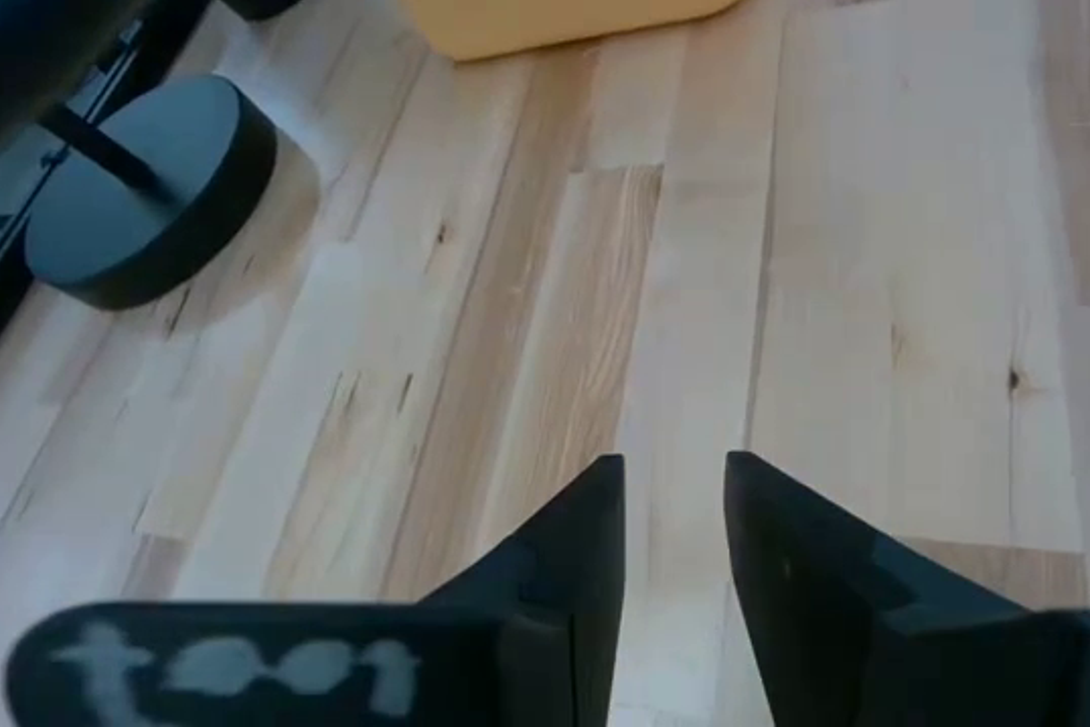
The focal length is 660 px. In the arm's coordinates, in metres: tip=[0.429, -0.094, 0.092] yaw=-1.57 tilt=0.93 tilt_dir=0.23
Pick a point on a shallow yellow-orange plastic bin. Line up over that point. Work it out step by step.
Shallow yellow-orange plastic bin: at (475, 27)
Spot straight below the gripper: (753, 603)
Offset right in the image ≈ -0.106 m
Offset up in the image ≈ 0.276 m
Image right, in the arm's axes = (cos(yaw), sin(yaw)) = (cos(-1.57), sin(-1.57)) = (0.001, -1.000)
Image up, in the arm's axes = (-sin(yaw), cos(yaw)) = (1.000, 0.001)
Move = offset right × image right + offset up × image up = -0.106 × (0.001, -1.000) + 0.276 × (1.000, 0.001) = (0.276, 0.106) m
Target = tip + move = (0.429, -0.094) + (0.276, 0.106) = (0.705, 0.012) m
Length of the move = √(0.276² + 0.106²) = 0.296 m
Lined up before the move (within 0.02 m)? 0.296 ≥ 0.02, so no
